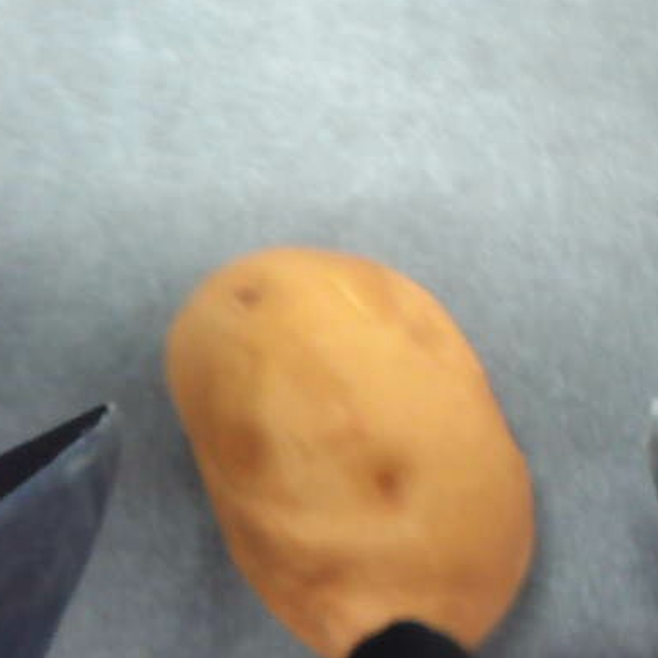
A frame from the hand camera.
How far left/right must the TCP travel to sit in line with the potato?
Left 0.8 centimetres.
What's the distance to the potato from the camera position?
~13.0 centimetres.
